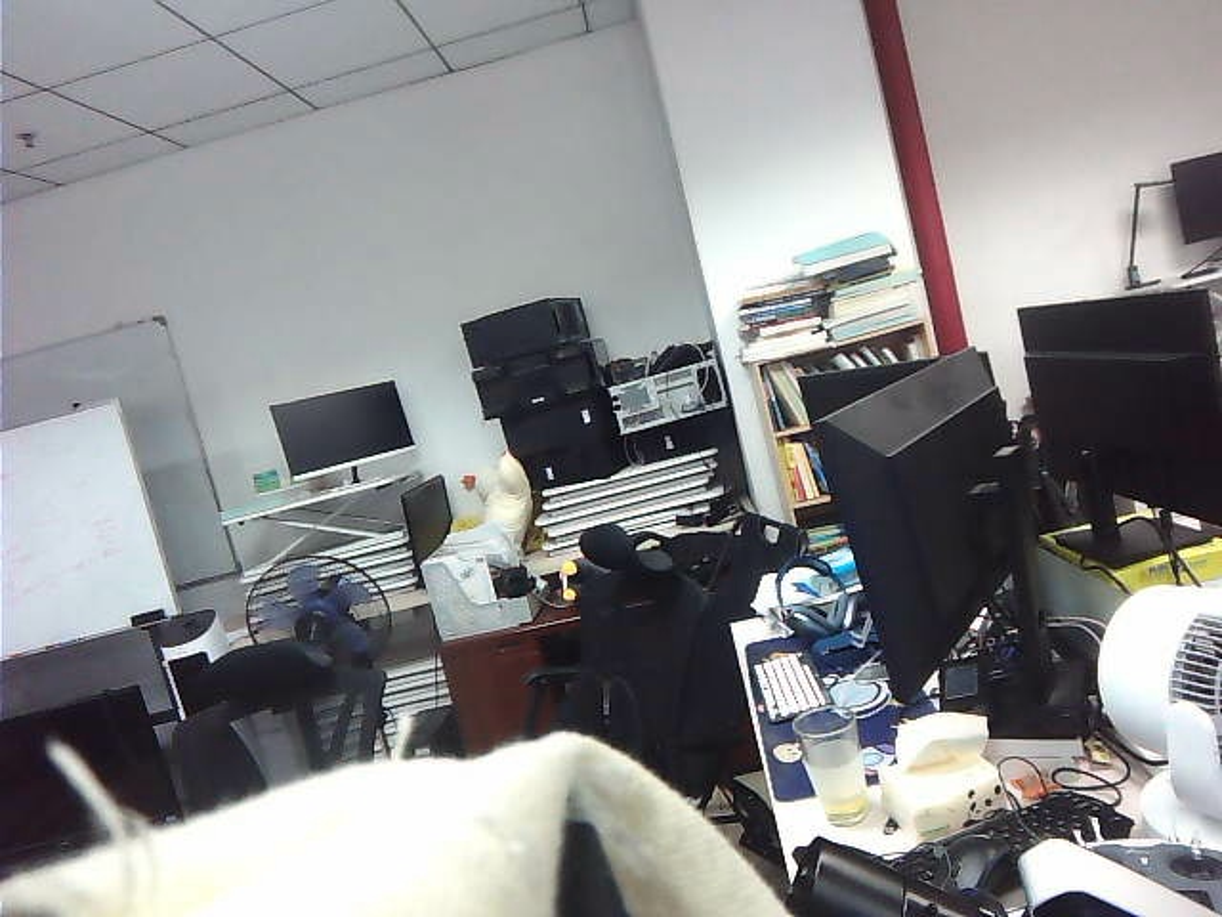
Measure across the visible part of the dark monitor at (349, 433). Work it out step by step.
Real size ≈ 52.9 cm
Opposite edges: (283, 448), (406, 421)
Apparent size = √((406 − 283)² + (448 − 421)²) = 126 px
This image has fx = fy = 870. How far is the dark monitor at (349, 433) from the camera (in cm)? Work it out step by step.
Depth = focal length × real size ÷ apparent size = 870 × 52.9 ÷ 126 = 365.3 cm
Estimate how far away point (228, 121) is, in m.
3.570
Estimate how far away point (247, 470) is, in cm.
391.9
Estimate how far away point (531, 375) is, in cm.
356.0
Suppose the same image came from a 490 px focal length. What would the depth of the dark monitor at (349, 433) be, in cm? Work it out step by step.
Depth = focal length × real size ÷ apparent size = 490 × 52.9 ÷ 126 = 205.7 cm
